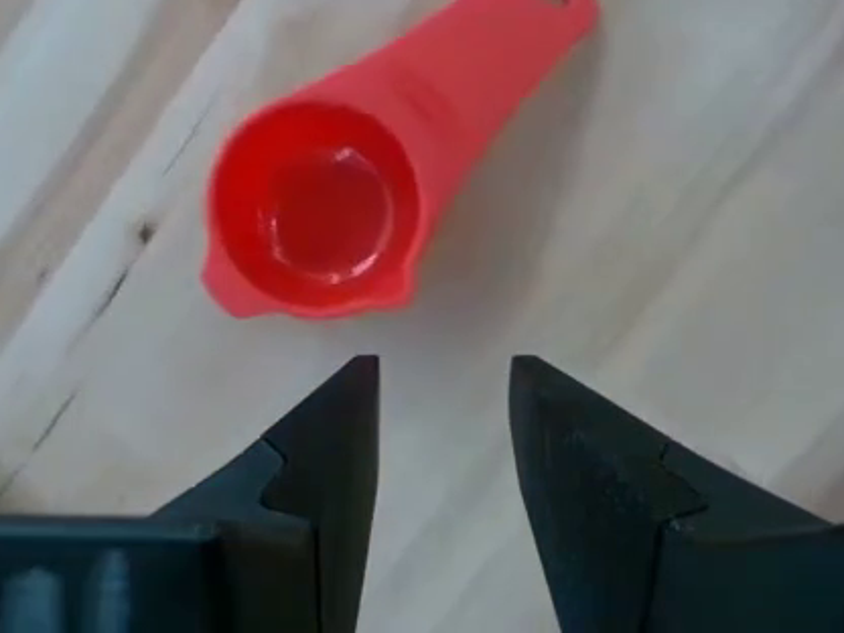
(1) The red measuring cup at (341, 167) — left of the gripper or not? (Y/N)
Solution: Y.
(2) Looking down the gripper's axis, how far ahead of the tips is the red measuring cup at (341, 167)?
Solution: For the fingertips to be even with the red measuring cup at (341, 167), the arm must advance 10.1 centimeters.
